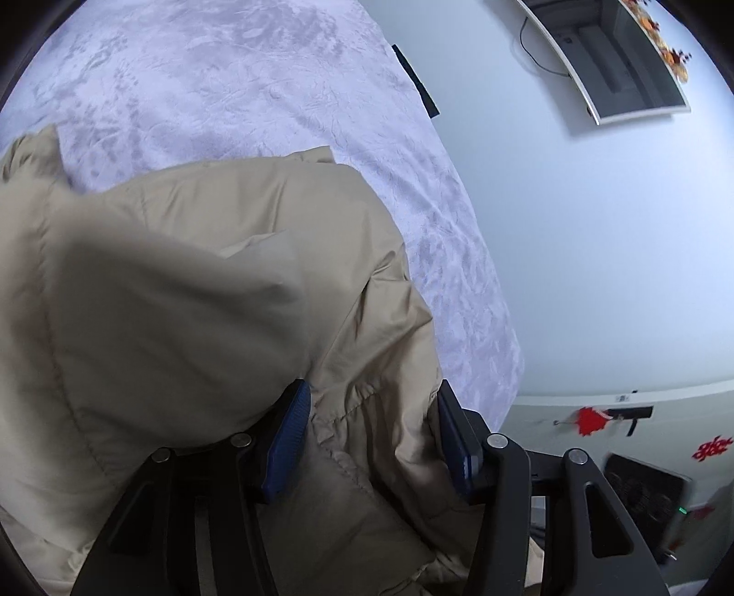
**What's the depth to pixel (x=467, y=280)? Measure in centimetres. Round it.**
39 cm.

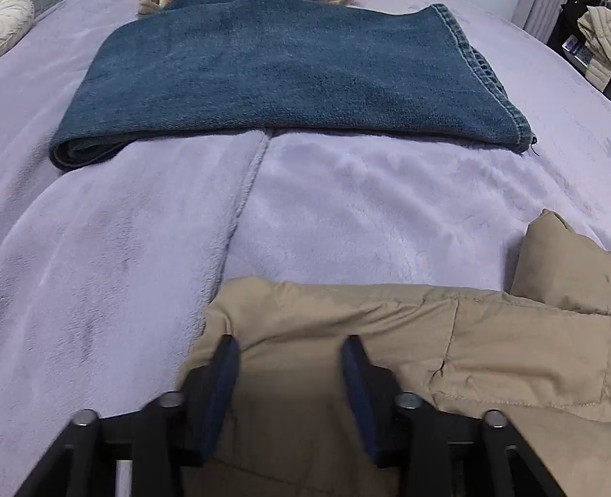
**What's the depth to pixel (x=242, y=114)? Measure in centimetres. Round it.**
19 cm.

